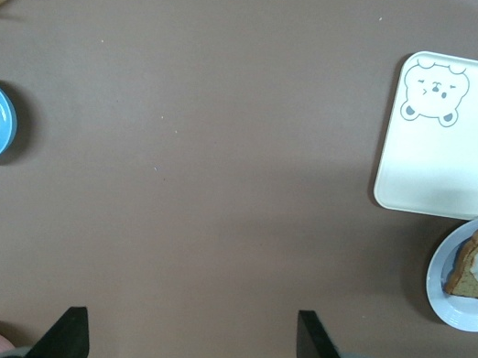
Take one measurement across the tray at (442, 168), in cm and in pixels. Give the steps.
Physical size ≈ 26.9 cm
Edges: (438, 214), (460, 58)
Apparent size = √((460 − 438)² + (214 − 58)²) = 158 px
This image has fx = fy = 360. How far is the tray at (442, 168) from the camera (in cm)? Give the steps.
Depth = focal length × physical size / apparent size = 360 × 26.9 / 158 = 61.3 cm
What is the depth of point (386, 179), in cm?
61.8
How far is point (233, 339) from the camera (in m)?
0.659
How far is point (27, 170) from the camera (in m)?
0.583
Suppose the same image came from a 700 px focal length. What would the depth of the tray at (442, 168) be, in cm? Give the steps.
Depth = focal length × physical size / apparent size = 700 × 26.9 / 158 = 119.2 cm
